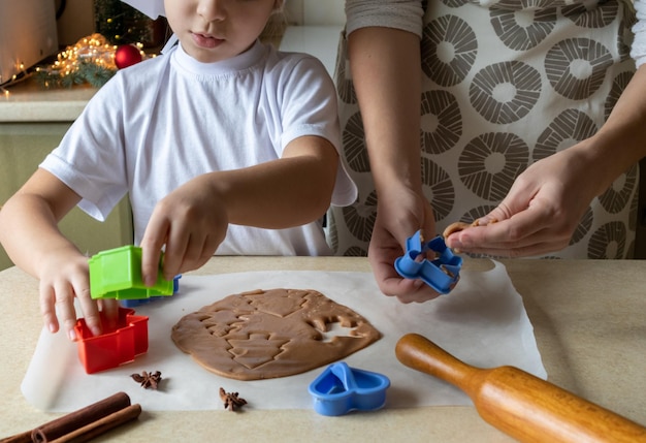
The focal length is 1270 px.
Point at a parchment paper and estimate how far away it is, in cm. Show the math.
Pixel: (191, 386)
Endpoints: (26, 374), (529, 324)
Apparent size = sqrt((529 - 26)**2 + (374 - 324)**2) = 505 px
Physical size ~ 40.7 cm
Depth = focal length * physical size / apparent size = 1270 * 40.7 / 505 = 102.4 cm
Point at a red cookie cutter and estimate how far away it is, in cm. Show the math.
Pixel: (112, 342)
Endpoints: (78, 356), (147, 327)
Apparent size = sqrt((147 - 78)**2 + (356 - 327)**2) = 75 px
Physical size ~ 5.7 cm
Depth = focal length * physical size / apparent size = 1270 * 5.7 / 75 = 96.5 cm
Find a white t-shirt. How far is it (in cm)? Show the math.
Pixel: (198, 135)
Endpoints: (46, 157), (337, 123)
Apparent size = sqrt((337 - 46)**2 + (157 - 123)**2) = 293 px
Physical size ~ 29.9 cm
Depth = focal length * physical size / apparent size = 1270 * 29.9 / 293 = 129.6 cm
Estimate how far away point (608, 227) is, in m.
1.410
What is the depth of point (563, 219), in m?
1.105
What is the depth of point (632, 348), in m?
1.018
